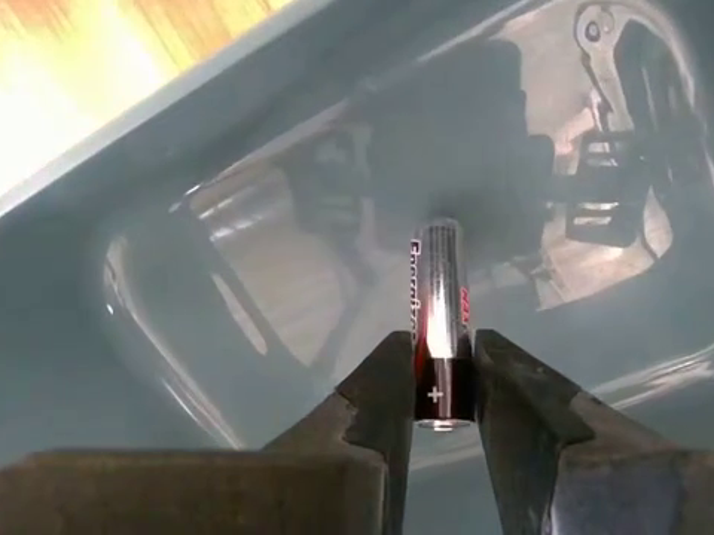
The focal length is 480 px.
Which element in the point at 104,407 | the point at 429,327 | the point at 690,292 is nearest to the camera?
the point at 429,327

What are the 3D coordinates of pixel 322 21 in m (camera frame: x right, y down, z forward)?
(-0.005, -0.038, 0.076)

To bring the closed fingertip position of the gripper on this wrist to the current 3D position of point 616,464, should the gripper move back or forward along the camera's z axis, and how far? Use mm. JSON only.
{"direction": "back", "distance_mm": 56}

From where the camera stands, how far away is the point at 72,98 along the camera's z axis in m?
0.14

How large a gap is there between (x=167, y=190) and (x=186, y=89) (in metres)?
0.07

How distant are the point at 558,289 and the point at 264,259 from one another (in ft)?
0.27

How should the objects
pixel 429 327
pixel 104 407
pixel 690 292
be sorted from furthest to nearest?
pixel 104 407 → pixel 690 292 → pixel 429 327

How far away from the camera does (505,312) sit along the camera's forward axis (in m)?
0.13

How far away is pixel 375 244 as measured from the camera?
0.13 meters

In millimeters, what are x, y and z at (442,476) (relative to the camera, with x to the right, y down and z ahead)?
(28, 68, 153)

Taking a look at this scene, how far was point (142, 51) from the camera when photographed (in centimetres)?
12.6

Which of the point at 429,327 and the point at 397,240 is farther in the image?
the point at 397,240

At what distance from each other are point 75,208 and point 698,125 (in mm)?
151

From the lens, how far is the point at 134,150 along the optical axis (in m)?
0.10

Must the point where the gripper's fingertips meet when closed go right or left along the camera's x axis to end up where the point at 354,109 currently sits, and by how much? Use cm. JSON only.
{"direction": "left", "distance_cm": 1.9}

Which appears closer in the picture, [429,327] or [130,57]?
[429,327]

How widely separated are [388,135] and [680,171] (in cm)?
7.2

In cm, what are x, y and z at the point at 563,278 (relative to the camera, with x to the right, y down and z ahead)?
(5.5, 0.3, 12.6)

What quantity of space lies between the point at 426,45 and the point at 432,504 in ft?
0.43

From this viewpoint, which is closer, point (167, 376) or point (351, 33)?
point (351, 33)

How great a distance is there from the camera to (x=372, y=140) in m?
0.12

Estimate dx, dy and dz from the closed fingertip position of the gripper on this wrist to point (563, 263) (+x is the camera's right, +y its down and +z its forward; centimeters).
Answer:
(3.6, -2.0, 1.6)

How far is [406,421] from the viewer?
0.268 feet

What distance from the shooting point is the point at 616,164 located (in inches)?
4.47

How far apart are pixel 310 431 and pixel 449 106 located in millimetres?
87

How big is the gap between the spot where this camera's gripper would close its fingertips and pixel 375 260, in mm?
37

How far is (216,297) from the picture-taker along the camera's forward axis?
148 mm
